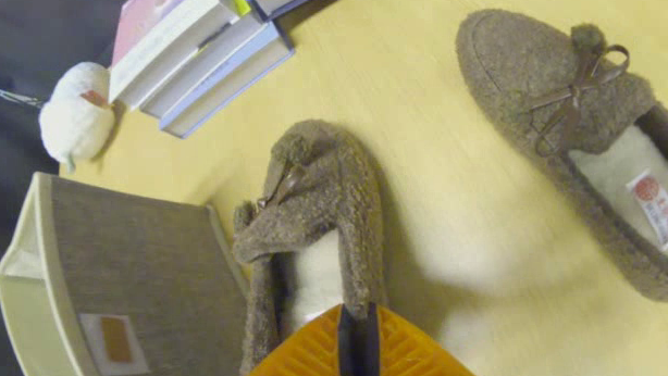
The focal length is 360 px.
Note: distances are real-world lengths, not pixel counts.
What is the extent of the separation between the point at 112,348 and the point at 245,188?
0.686 feet

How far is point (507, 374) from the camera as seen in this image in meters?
0.19

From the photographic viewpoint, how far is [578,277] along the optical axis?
188 millimetres

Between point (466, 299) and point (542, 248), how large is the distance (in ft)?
0.21

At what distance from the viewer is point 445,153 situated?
25.1 cm

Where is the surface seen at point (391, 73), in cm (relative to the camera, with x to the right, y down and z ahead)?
(4.7, -11.1, 28.4)

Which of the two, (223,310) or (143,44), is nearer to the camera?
(223,310)

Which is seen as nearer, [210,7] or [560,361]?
[560,361]

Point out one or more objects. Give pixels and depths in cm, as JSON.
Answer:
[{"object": "storage box", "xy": [115, 318], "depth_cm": 15.9}, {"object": "table", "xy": [420, 79], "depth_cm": 27.1}]

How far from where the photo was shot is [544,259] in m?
0.20

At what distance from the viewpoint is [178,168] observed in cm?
37.7

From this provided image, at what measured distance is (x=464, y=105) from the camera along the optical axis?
9.89 inches

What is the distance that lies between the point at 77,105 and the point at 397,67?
442 millimetres

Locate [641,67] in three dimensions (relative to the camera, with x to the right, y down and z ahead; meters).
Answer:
(0.241, -0.109, 0.188)

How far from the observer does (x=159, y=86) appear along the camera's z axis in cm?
31.3

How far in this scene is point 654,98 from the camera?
0.372 ft

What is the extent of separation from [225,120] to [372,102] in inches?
6.38

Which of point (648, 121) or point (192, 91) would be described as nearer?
point (648, 121)
